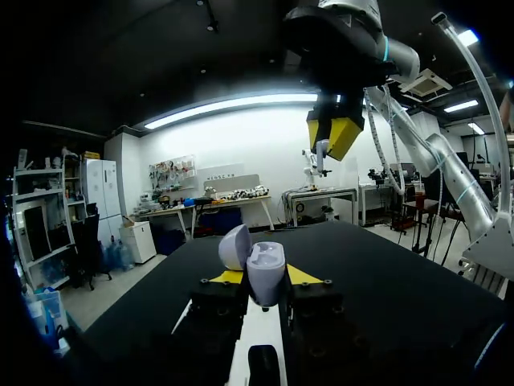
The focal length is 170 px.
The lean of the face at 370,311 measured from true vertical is 90 degrees.
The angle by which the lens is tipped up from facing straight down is 87 degrees.
